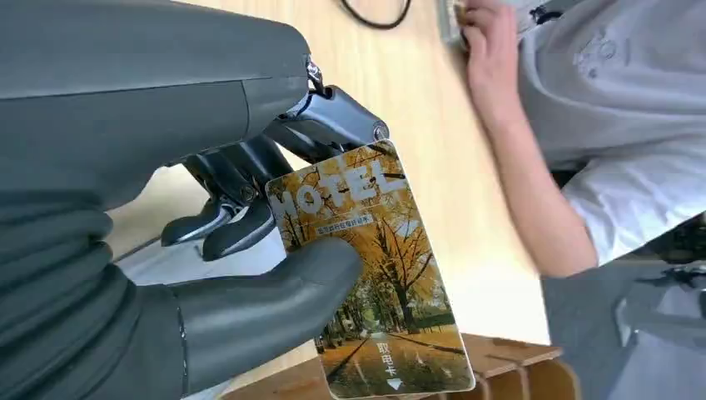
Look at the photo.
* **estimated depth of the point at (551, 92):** 20.2 inches
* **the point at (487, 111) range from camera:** 16.9 inches
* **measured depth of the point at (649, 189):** 16.5 inches
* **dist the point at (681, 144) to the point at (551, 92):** 6.6 inches
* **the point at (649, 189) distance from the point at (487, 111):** 8.4 inches
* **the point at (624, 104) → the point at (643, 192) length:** 4.7 inches
